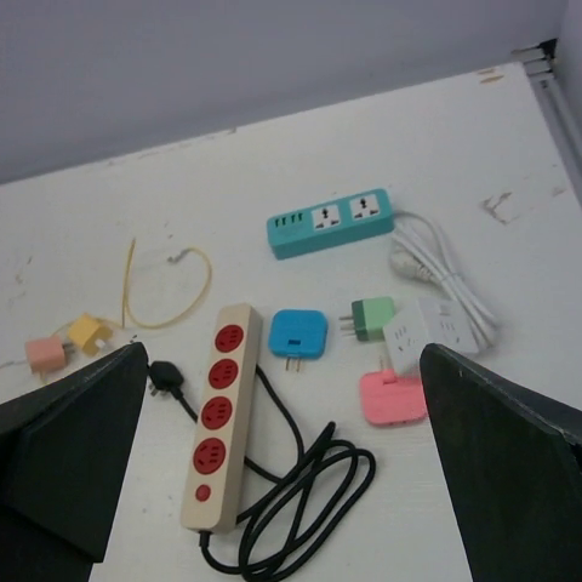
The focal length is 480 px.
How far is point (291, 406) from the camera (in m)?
0.52
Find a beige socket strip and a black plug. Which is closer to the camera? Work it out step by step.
Beige socket strip: at (211, 494), depth ≈ 44.6 cm
Black plug: at (165, 376), depth ≈ 55.2 cm
Compare the depths: 44.6 < 55.2
Closer: beige socket strip
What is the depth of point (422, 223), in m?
0.59
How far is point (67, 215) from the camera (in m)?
0.80
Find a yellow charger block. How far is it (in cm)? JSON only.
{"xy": [87, 332], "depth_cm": 61.9}
